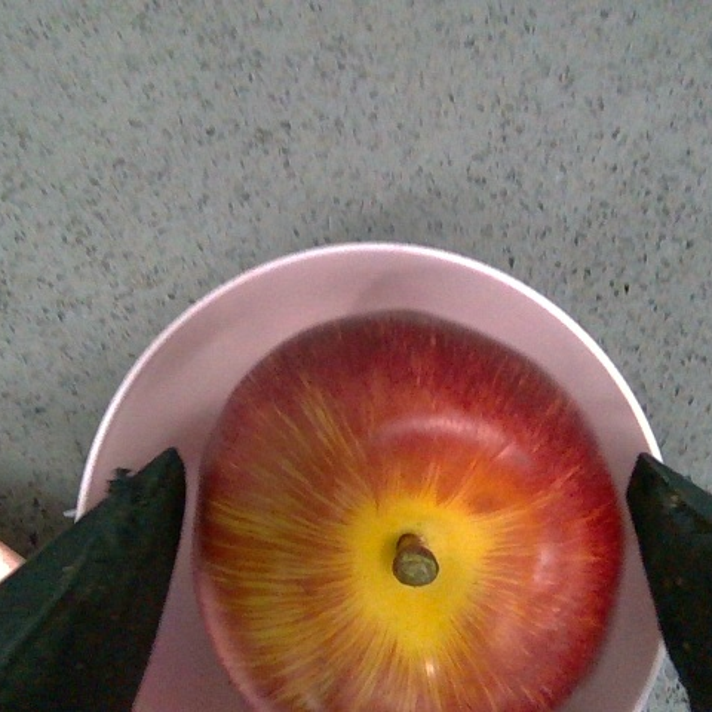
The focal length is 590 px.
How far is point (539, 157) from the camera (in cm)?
19.2
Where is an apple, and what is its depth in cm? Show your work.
Location: (410, 558)
Edge pixels: (196, 511), (619, 511)
Apparent span = 619 - 196 = 423 px
True span ≈ 6.5 cm
Distance from the camera = focal length * true span / apparent span = 590 * 6.5 / 423 = 9.1 cm
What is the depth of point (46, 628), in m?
0.06
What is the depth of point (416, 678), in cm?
8.2
